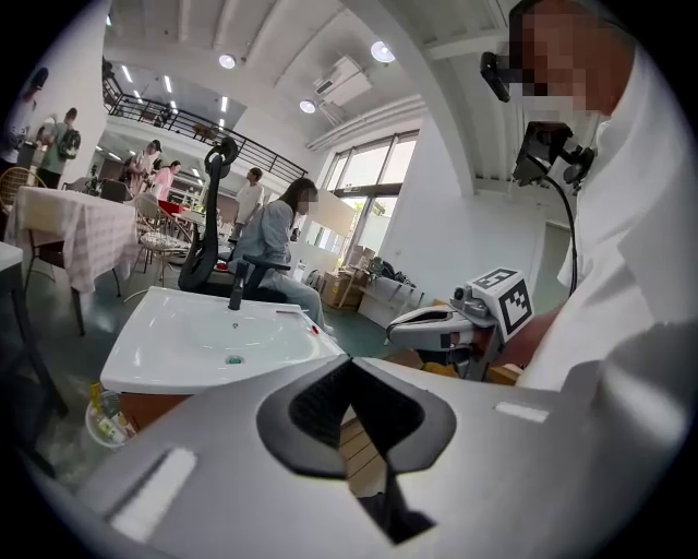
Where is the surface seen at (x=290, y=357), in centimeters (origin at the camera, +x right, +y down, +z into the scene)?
(-15.8, 22.2, 41.6)

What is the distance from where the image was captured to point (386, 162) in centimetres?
365.1

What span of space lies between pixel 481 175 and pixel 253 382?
314.8 centimetres

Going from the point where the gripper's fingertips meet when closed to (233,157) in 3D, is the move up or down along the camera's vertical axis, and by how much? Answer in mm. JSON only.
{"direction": "up", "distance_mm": 612}

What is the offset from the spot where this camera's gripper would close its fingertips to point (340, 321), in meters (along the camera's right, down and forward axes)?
(-0.105, 0.568, 2.148)

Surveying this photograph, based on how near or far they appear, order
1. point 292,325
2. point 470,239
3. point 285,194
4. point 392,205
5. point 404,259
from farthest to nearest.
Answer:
point 392,205, point 404,259, point 470,239, point 285,194, point 292,325

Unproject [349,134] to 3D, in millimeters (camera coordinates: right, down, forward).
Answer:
(57, -4531, 4281)

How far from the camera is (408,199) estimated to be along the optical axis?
2.805 m

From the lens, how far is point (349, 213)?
359.0 centimetres

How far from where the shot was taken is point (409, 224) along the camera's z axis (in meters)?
2.734

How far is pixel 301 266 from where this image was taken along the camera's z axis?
317.0cm

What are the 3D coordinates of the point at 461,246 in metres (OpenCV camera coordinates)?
(1.649, -0.449, 2.087)

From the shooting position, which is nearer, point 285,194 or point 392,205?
point 285,194

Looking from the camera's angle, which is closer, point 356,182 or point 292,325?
point 292,325

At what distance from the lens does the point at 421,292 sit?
2094mm

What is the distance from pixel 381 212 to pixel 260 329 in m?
3.712

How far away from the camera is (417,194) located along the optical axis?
2.684 m

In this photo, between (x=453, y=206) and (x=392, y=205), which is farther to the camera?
(x=392, y=205)

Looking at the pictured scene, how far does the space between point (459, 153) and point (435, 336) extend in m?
2.268

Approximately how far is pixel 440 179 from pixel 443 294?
77.30 inches

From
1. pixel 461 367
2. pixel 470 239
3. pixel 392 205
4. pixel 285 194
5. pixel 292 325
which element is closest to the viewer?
pixel 461 367

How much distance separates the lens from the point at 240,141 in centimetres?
388.1

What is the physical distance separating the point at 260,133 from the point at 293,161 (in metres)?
1.544

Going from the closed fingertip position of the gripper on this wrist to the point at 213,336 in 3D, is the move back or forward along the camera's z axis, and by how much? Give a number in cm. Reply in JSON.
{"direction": "forward", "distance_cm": 24.3}

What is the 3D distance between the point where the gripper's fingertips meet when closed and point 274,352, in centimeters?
40.0

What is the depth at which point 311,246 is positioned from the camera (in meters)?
3.201

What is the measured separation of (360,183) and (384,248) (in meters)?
2.417
